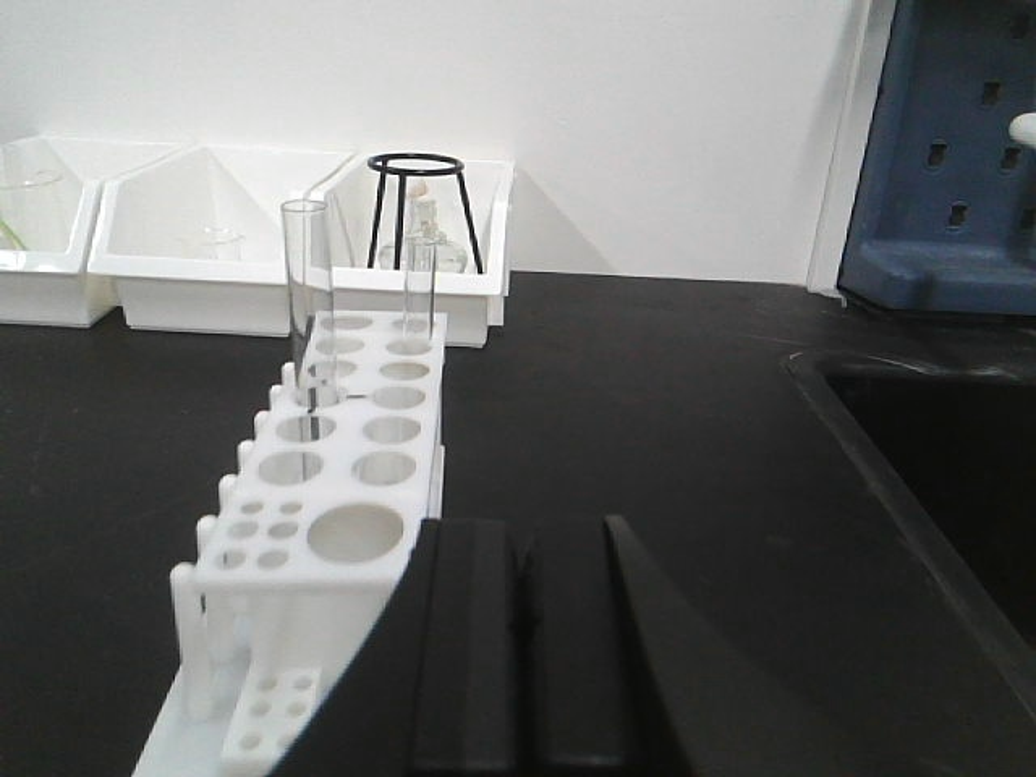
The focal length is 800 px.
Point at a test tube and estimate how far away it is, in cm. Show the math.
Location: (308, 250)
Edge pixels: (301, 199), (321, 405)
Span in the image = sqrt((321 - 301)^2 + (405 - 199)^2) = 207 px
Physical span ≈ 8.6 cm
Depth = focal length * physical span / span in the image = 800 * 8.6 / 207 = 33.2 cm
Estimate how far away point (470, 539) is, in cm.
10.3
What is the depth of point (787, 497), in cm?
46.6
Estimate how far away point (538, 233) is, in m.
0.827
